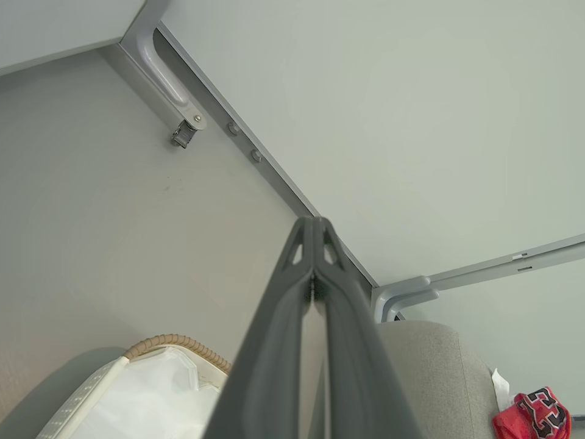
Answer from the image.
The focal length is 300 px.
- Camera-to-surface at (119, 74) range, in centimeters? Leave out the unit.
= 67.6
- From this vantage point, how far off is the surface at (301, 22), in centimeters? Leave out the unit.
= 61.8
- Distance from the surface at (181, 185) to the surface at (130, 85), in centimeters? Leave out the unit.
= 25.5
